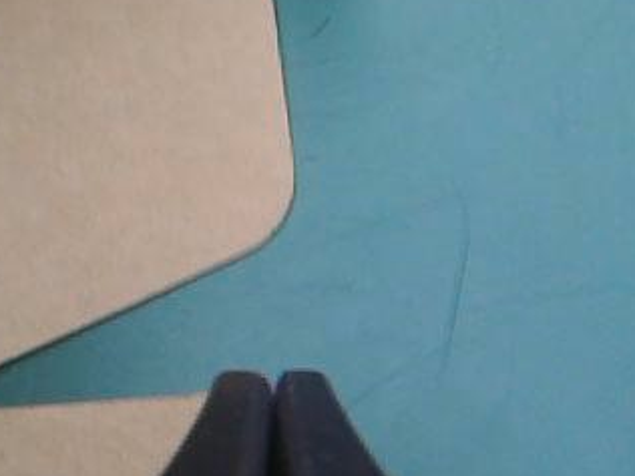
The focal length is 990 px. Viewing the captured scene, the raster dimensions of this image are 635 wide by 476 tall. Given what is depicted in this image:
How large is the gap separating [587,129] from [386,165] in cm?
5.1

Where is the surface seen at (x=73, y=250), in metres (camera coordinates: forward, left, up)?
(0.237, 0.059, -0.003)

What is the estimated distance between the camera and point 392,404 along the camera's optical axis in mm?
230

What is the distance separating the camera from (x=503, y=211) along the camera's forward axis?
24.6 centimetres

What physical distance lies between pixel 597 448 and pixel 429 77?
9.8 cm

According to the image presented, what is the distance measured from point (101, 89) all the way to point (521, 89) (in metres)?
0.107

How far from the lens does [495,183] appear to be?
0.813 ft

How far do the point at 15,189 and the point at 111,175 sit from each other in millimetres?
24

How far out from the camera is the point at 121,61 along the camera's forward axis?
25.2cm

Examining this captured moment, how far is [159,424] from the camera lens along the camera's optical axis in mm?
228

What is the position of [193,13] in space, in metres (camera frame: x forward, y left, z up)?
(0.258, 0.033, 0.059)

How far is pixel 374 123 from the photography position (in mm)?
252

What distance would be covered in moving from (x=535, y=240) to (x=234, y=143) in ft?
0.253

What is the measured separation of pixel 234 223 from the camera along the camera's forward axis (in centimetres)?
24.1

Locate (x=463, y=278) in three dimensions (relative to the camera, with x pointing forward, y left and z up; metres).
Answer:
(0.240, -0.035, -0.009)

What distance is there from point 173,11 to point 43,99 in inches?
1.63

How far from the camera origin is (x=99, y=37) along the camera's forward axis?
25.4 centimetres

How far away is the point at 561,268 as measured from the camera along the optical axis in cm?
24.1
